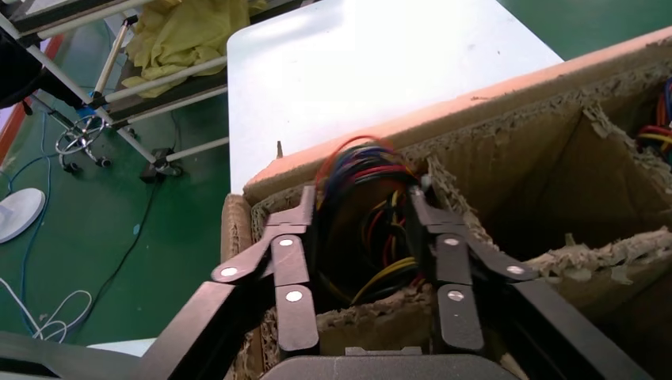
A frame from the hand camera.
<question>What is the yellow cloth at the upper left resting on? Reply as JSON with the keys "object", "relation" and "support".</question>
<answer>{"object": "yellow cloth", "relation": "on", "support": "rack"}</answer>
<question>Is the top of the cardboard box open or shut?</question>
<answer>Open</answer>
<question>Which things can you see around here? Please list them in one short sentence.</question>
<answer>I can see a gripper, a cardboard box with dividers, bundles of coloured wires, a white table, a rack with yellow cloth, and cables on a green floor.</answer>
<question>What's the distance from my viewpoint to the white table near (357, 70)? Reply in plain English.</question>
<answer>About 0.670 m from the camera.</answer>
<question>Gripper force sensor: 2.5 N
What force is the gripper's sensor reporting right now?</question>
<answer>2.5 N</answer>
